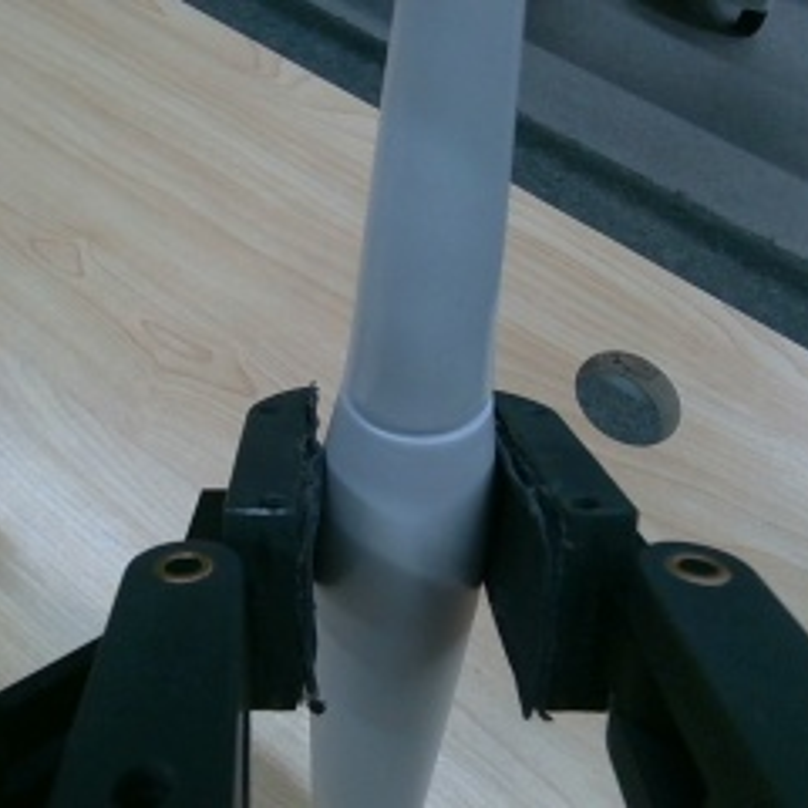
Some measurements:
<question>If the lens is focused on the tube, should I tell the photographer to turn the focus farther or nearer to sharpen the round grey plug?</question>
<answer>Farther</answer>
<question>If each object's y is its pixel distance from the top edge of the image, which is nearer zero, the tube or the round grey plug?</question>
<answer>The tube</answer>
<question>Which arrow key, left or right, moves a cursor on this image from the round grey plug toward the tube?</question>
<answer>Left</answer>
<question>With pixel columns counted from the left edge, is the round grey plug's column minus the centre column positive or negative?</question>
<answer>Positive</answer>
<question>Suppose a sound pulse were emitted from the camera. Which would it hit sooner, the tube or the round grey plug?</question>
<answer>The tube</answer>
